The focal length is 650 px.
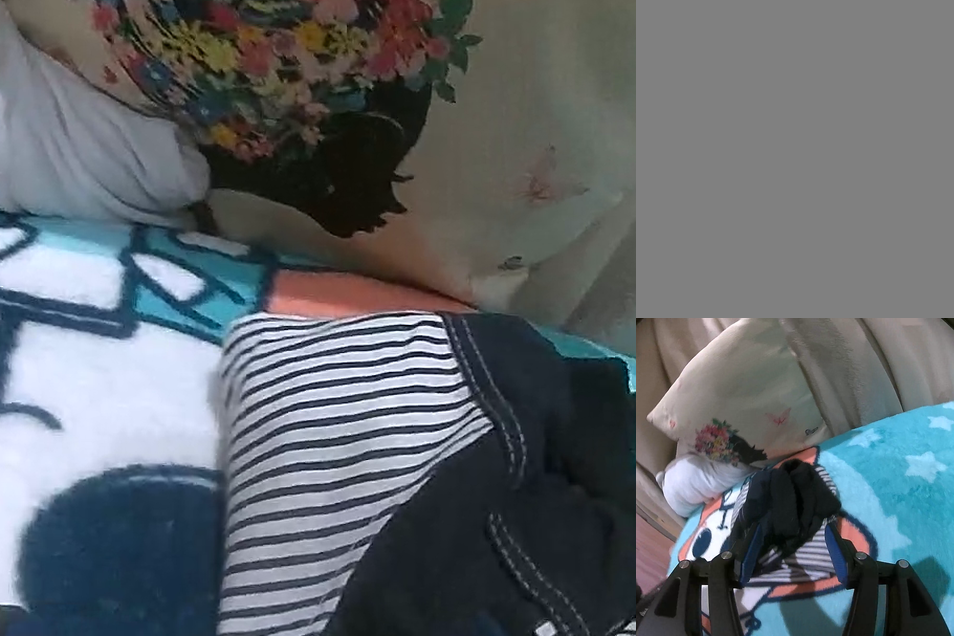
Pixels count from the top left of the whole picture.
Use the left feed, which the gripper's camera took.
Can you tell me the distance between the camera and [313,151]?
28.0 cm

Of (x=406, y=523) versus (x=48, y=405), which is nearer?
(x=406, y=523)

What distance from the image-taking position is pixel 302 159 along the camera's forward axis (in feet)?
0.94

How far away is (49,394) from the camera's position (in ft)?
0.73

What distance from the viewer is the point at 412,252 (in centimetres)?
32.9

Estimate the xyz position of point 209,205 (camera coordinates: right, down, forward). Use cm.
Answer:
(-5.5, -6.0, 33.0)

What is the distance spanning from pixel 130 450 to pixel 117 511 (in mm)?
27

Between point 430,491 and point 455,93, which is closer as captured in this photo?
point 430,491

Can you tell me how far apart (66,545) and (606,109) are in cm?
28.0

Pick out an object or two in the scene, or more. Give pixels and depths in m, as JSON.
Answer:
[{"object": "pants", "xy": [368, 509], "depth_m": 0.173}]

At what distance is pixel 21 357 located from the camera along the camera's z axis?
0.23 metres

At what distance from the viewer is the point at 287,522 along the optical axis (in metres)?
0.17

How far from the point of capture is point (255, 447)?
7.68 inches

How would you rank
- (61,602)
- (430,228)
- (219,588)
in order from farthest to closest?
(430,228), (219,588), (61,602)

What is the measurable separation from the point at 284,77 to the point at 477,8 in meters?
0.08

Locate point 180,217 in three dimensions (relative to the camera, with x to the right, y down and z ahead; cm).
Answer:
(-7.3, -5.5, 33.7)

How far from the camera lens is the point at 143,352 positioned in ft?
0.83

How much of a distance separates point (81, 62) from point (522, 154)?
0.21 meters
